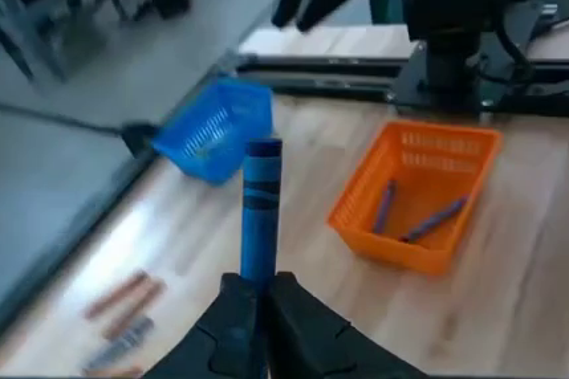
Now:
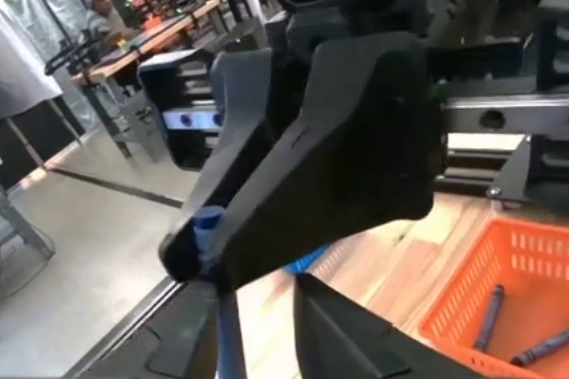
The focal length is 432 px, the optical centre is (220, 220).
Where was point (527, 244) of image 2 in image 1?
[414, 142]
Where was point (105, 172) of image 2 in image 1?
[5, 96]
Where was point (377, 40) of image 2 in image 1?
moved
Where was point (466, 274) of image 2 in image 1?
[365, 171]
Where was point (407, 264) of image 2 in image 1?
[317, 167]
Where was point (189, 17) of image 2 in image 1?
out of view
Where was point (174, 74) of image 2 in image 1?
moved
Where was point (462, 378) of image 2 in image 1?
on the gripper
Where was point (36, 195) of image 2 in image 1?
out of view
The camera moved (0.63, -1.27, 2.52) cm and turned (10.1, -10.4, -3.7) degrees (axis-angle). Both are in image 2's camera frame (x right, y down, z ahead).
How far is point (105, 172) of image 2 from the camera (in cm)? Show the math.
In image 1: (5, 96)
Lens distortion: small
With the camera's turn undone = (5, 96) rotated by (-10.1, 10.4, 3.7) degrees = (106, 171)
Disparity in x = 106 - 105 = 1 px, too small to triangulate
Estimated depth ~ 411.2 cm
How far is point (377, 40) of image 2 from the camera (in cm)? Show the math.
In image 1: it moved, so can't triangulate
Estimated depth ~ 11.3 cm
